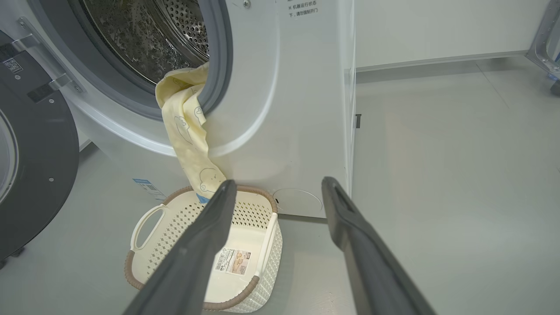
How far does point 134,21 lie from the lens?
1.724ft

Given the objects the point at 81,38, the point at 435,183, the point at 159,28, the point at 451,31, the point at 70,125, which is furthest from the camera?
the point at 451,31

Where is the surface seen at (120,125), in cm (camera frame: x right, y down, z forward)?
(-34.6, -6.5, 46.0)

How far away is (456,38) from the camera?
720 mm

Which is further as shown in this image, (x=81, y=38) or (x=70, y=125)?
(x=70, y=125)

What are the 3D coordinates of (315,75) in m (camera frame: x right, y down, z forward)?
(0.042, -0.093, 0.251)

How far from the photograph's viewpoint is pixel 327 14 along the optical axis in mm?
204

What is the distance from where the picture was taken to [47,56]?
36.1cm

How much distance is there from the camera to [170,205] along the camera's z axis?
0.50 metres

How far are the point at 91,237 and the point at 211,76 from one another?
727mm

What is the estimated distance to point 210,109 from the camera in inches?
14.23

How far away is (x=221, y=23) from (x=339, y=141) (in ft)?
0.71

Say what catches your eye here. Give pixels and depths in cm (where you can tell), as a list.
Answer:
- white wall [437, 30]: 71.6 cm
- metal frame leg [544, 40]

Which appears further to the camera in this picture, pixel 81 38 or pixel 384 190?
pixel 384 190

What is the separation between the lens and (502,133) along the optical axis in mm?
563

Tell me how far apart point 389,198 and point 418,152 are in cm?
18.1

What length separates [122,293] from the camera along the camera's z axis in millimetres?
511

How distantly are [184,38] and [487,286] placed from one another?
854 mm
